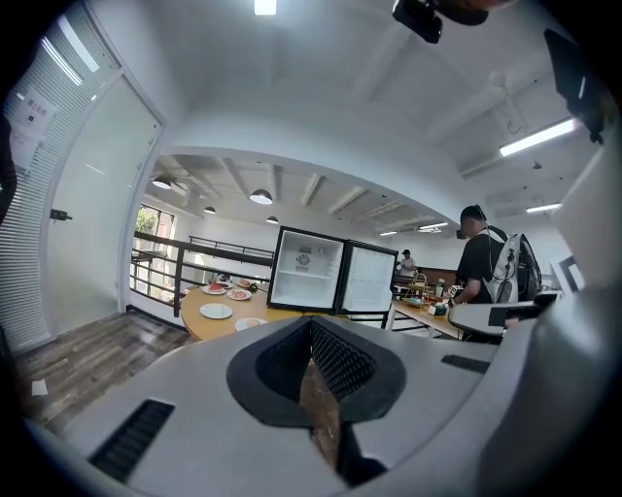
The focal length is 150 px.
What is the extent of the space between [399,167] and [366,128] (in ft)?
2.459

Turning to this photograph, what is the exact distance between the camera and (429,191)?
1.881 meters

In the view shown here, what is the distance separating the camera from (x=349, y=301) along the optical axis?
2.577 feet

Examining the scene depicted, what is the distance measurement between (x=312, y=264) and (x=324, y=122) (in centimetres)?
187.0

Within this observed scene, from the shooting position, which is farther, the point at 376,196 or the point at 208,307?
the point at 376,196

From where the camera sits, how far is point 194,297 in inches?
25.59

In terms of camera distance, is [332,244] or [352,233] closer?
[332,244]

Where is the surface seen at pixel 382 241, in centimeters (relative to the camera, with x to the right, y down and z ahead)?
(307.0, -17.5, 574.7)

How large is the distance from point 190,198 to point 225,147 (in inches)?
152.45

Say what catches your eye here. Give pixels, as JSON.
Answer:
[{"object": "fridge", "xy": [308, 280]}]

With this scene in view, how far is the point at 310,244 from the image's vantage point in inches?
40.98

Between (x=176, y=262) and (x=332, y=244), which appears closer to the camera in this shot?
(x=332, y=244)

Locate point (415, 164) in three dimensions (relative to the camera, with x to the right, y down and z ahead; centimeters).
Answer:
(170.3, -129.6, 186.7)

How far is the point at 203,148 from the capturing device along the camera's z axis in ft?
4.372

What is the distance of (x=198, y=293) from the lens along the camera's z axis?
28.02 inches

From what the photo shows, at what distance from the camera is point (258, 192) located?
2.964 metres

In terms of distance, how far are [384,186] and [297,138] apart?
123.7 cm

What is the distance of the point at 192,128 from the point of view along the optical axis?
1296mm
